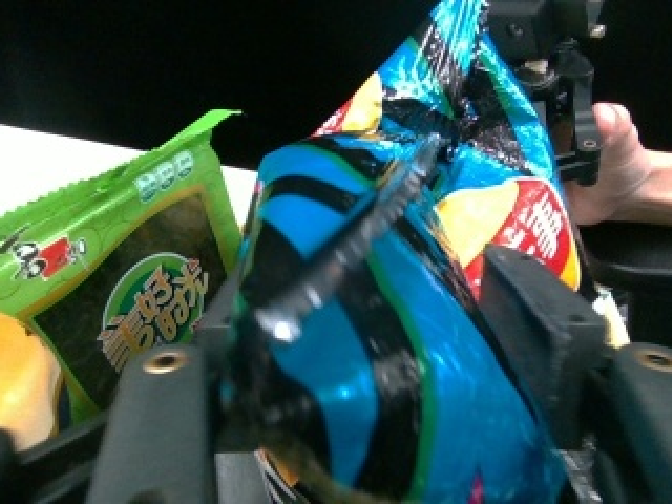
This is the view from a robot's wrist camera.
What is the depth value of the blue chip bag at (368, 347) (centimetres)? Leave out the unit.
7.0
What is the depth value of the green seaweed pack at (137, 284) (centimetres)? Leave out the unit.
18.4
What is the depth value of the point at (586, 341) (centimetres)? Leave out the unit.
7.2
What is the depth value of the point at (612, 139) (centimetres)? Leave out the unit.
23.5
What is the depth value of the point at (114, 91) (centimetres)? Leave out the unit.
122.1
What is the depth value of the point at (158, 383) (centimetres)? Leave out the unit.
6.7
